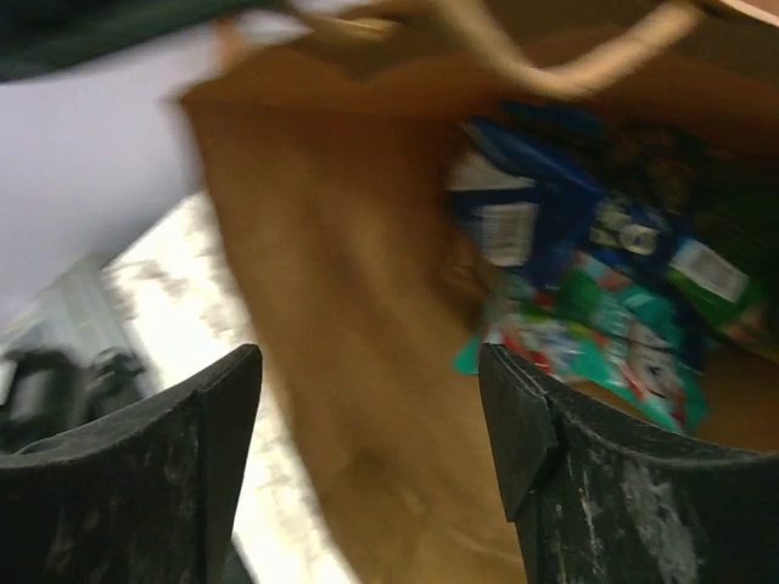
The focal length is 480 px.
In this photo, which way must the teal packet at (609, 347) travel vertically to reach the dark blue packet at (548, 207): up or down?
up
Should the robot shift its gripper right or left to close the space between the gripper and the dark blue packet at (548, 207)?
right
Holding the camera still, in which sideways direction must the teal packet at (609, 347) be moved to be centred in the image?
left
